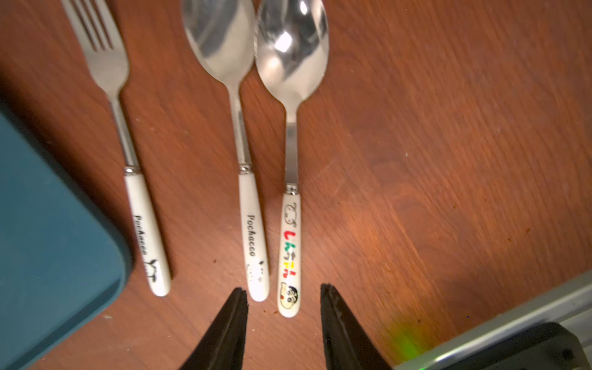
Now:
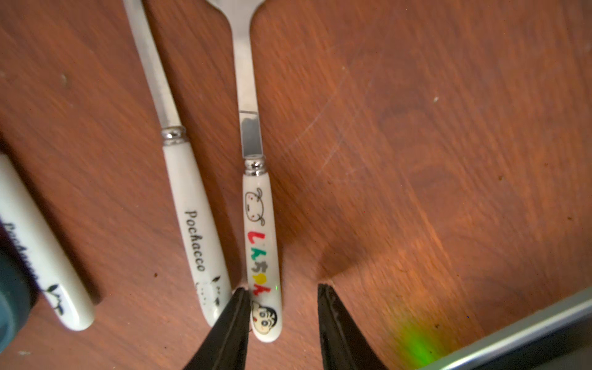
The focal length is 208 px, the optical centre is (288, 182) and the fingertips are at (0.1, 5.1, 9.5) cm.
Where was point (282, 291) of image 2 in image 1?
[302, 278]
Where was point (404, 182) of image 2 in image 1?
[389, 206]
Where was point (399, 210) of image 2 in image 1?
[386, 225]
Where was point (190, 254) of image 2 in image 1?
[246, 244]
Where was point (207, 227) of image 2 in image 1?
[258, 227]
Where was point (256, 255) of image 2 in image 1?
[288, 247]
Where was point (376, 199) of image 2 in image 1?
[370, 216]
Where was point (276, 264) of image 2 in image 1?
[299, 256]
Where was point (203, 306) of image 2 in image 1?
[250, 282]
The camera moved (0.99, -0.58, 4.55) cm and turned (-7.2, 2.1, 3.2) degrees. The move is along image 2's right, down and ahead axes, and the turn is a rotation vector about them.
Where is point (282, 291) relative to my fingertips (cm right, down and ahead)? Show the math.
Match in image 1: (302, 278)
Lens distortion: small
Corrected for the turn = (302, 278) rotated by (7.2, -2.1, -3.2) degrees = (298, 247)
Disparity in y = 247 - 291 = -44 px
Pixels from centre = 247 - 182 = 65 px
Depth = (focal length * move down - pixels from centre * move ahead) / disparity = (208 * (-0.58) - 65 * 4.55) / (-44) = (-120.64 - 295.75) / (-44) = -416.39 / (-44) = 9.5 cm
Right of the camera ~ -0.3 cm
Down from the camera ~ 4.6 cm
From the fingertips = (right, down, depth) - fingertips = (-0.3, 4.6, 9.5) - (0.1, 5.1, 9.5) = (-0.4, -0.5, 0.0) cm
If I closed now, would that point be between the fingertips? yes
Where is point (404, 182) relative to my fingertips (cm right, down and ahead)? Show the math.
Match in image 1: (389, 206)
Lens distortion: small
Corrected for the turn = (389, 206) rotated by (7.2, -2.1, -3.2) degrees = (380, 174)
Disparity in x = 380 - 404 = -24 px
Pixels from centre = 380 - 288 = 92 px
Depth = (focal length * move right - pixels from centre * move ahead) / disparity = (208 * 0.99 - 92 * 4.55) / (-24) = (205.92 - 418.6) / (-24) = -212.68 / (-24) = 8.9 cm
Right of the camera = (x - centre x) * depth / focal length = (404 - 288) * 8.9 / 208 = 5.0 cm
Down from the camera = (y - centre y) * depth / focal length = (182 - 182) * 8.9 / 208 = 0.0 cm
From the fingertips = (right, down, depth) - fingertips = (5.0, 0.0, 8.9) - (0.1, 5.1, 9.5) = (4.9, -5.1, -0.6) cm
If I closed now, would that point be between the fingertips? no
